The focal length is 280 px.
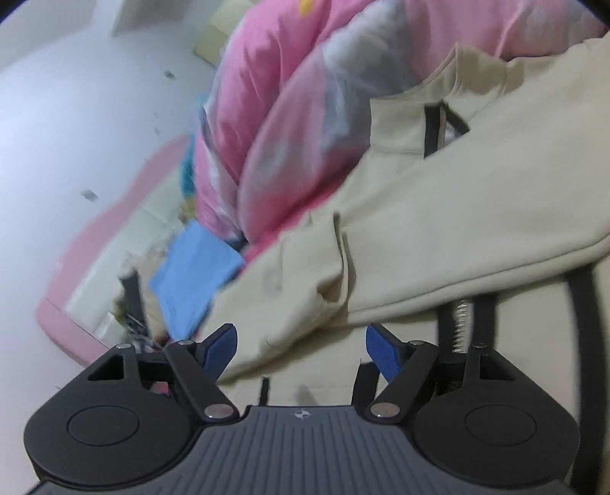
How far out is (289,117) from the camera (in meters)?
0.386

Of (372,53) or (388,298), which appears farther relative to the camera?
(372,53)

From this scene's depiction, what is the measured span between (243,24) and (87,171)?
49.52 inches

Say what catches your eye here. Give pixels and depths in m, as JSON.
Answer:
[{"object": "spring", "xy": [461, 324], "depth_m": 0.119}, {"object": "black-trimmed zip", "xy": [435, 130], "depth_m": 0.240}, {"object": "folded blue garment", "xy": [195, 274], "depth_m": 0.617}]

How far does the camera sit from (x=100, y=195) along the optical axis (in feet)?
3.762

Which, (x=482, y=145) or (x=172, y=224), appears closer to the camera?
(x=482, y=145)

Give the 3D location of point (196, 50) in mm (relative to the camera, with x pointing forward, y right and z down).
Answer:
(1796, -902, -1809)

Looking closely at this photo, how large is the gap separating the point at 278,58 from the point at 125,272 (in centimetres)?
79.0

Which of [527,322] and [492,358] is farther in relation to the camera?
[527,322]

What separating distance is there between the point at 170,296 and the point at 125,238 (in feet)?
2.360

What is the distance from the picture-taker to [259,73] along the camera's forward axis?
38.2 centimetres

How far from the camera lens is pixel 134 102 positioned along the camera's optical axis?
1404 millimetres

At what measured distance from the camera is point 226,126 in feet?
1.481

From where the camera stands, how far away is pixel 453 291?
12.8 cm

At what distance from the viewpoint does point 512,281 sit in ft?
0.334

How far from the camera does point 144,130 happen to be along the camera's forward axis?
140.5 centimetres

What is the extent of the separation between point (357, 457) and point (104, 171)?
5.407 ft

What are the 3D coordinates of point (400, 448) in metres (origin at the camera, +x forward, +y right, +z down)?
(0.044, 0.019, 0.036)
